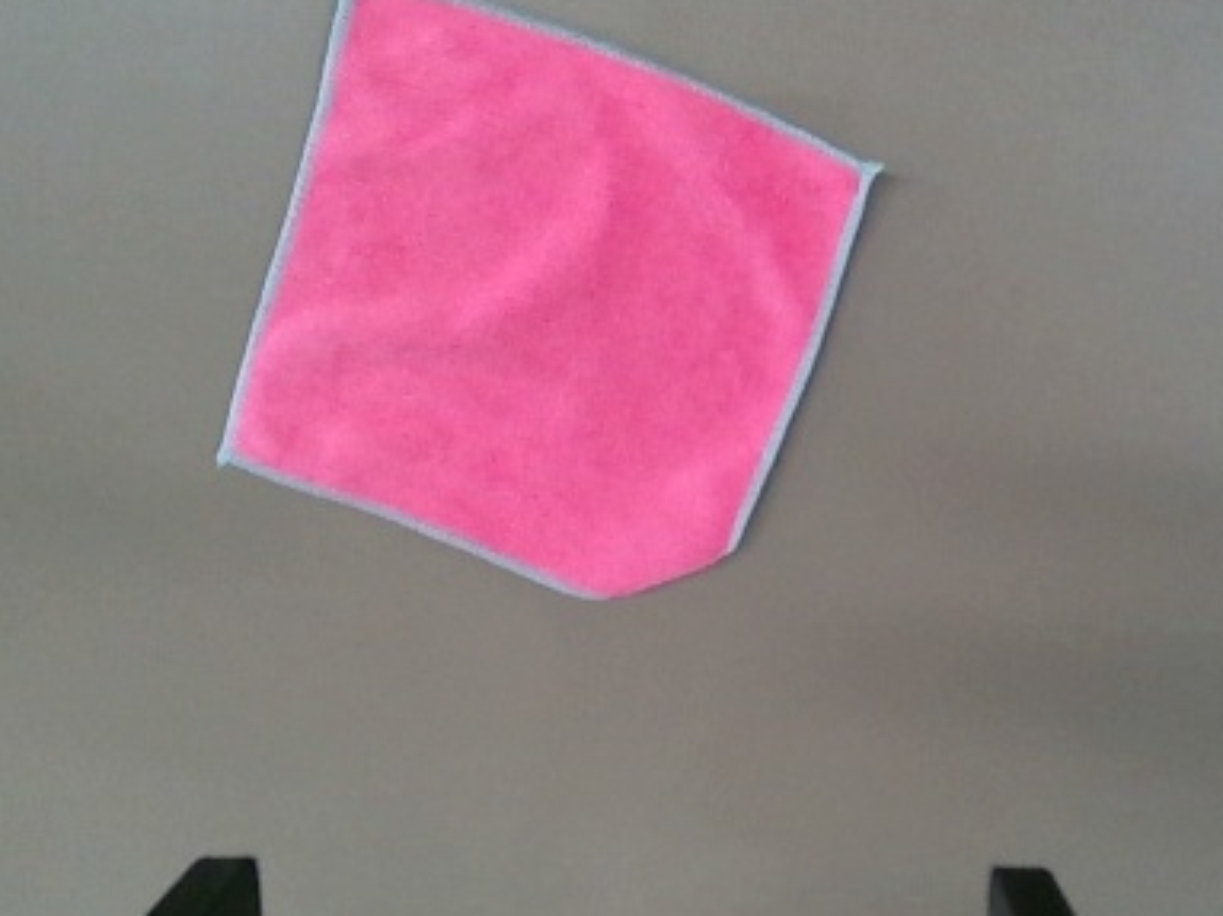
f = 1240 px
The true width of the towel located at (557, 276) is 239 mm.
From where the picture was taken, the towel located at (557, 276) is about 547 mm away.
